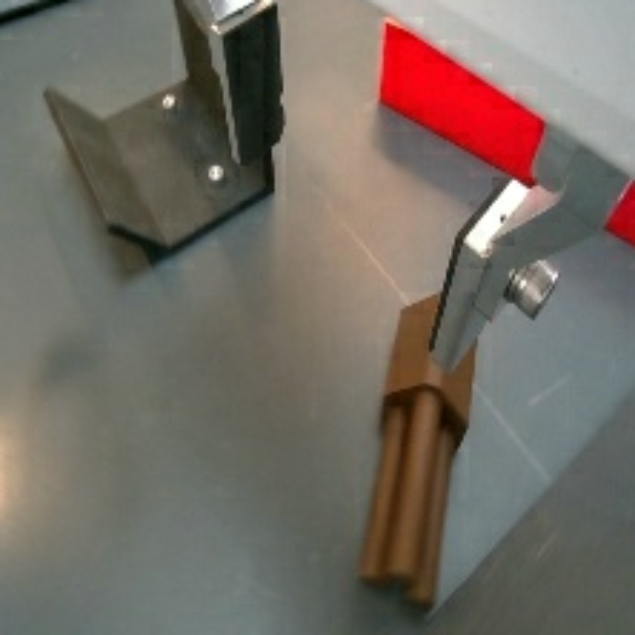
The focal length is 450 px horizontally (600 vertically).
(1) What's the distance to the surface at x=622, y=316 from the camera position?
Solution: 25.3cm
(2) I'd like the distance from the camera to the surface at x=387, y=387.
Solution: 21.0cm
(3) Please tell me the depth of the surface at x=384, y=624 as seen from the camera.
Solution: 18.3cm
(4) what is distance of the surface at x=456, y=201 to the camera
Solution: 29.7cm
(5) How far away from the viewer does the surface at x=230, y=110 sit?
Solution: 17.5cm
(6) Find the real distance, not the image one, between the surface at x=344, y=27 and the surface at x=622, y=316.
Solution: 28.9cm
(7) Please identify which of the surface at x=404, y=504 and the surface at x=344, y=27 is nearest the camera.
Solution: The surface at x=404, y=504
